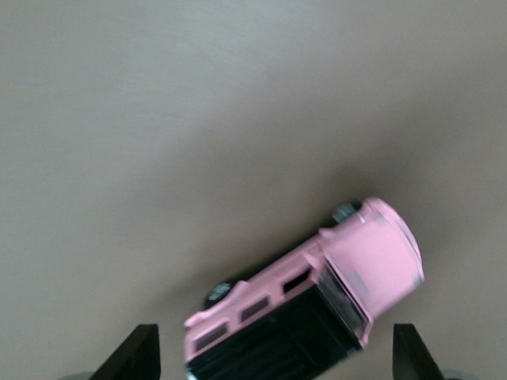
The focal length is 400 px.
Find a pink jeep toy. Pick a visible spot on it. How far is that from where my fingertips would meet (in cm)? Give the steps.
Where the fingertips would meet: pixel (277, 332), depth: about 16.4 cm
Pink jeep toy: pixel (275, 327), depth: about 17.7 cm
Ahead = object depth - fingertip depth = 17.7 - 16.4 = 1.3 cm
Right of the fingertips: about -0.2 cm
Down from the fingertips: about 0.3 cm
Straight-line distance = sqrt(ahead^2 + right^2 + down^2) = sqrt(1.3^2 + (-0.2)^2 + 0.3^2) = 1.3 cm
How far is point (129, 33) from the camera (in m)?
0.188
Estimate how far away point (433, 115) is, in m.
0.213
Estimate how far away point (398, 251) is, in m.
0.194
